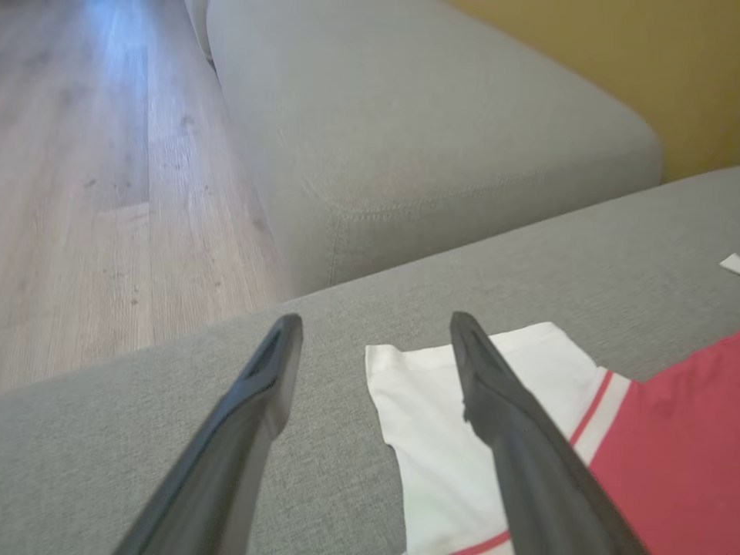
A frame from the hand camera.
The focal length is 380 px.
- I want the one farther from the camera, the surface at (1, 284) or the surface at (623, 479).
= surface at (1, 284)
- What's the camera's distance to the surface at (18, 113), in cm?
= 127.1
- Work out how far the surface at (310, 288) is from the camera's viewpoint. Report lengths in cm.
= 46.9
- In this picture, how far from the camera is the surface at (333, 269), in cm?
= 43.5
